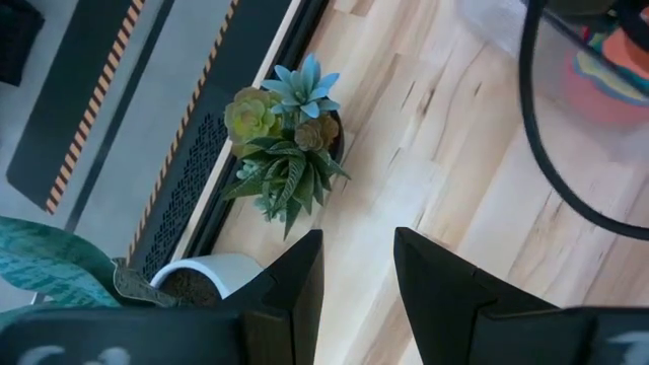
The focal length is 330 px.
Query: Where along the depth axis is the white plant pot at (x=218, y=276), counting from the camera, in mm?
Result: 286 millimeters
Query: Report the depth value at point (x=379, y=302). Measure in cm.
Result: 30.4 centimeters
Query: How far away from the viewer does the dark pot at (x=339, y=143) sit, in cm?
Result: 27.3 centimeters
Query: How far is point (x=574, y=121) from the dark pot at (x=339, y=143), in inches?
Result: 7.7 inches
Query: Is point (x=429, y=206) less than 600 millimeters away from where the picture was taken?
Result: yes
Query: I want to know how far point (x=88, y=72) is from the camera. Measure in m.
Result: 1.728 meters
